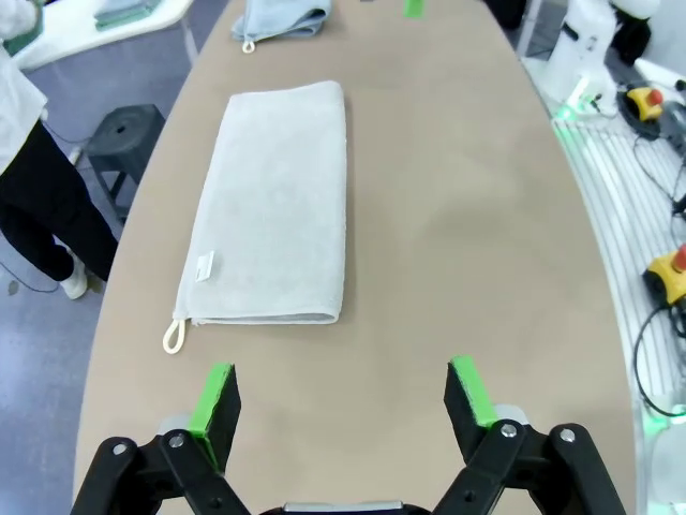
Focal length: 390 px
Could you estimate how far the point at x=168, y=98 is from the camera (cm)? approx. 193.1 cm
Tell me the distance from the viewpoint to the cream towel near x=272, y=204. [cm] approx. 44.7 cm
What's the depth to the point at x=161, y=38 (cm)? approx. 230.3 cm
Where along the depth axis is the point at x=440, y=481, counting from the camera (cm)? approx. 30.6 cm
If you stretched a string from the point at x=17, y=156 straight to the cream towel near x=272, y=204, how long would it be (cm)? approx. 74.1 cm
